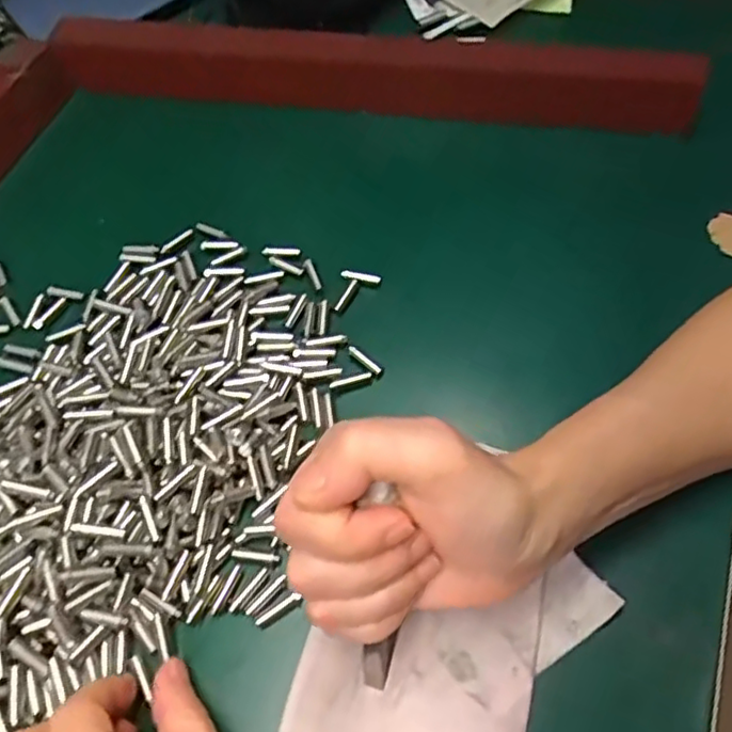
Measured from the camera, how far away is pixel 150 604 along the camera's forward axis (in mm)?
281

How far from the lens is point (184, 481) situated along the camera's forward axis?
0.964 feet

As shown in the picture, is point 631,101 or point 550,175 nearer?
point 631,101

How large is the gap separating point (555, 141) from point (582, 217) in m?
0.06

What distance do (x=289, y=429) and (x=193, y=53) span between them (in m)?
0.26

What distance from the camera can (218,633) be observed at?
0.905 ft

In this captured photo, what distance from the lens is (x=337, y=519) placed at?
0.20m

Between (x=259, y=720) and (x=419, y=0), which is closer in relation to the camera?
(x=259, y=720)

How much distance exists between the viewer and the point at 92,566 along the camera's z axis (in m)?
0.27

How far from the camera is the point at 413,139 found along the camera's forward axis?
430 mm

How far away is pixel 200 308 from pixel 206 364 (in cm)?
3.5

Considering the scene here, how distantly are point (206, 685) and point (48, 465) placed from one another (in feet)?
0.38

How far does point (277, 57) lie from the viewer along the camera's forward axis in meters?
0.41

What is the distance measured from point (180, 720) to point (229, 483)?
93mm

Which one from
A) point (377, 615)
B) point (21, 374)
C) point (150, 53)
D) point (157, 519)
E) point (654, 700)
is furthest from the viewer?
point (150, 53)

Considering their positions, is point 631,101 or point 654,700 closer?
point 654,700

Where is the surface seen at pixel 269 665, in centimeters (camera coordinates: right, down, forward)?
(-3.8, 11.9, 26.8)

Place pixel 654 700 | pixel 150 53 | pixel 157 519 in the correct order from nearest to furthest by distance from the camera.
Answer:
pixel 654 700 → pixel 157 519 → pixel 150 53

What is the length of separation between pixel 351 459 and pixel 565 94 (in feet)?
0.93

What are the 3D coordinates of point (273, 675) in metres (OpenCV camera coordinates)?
(-0.036, 0.123, 0.267)

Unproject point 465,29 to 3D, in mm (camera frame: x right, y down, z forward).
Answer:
(68, -229, 446)

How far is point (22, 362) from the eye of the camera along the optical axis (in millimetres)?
344

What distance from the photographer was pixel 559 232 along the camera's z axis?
461 mm
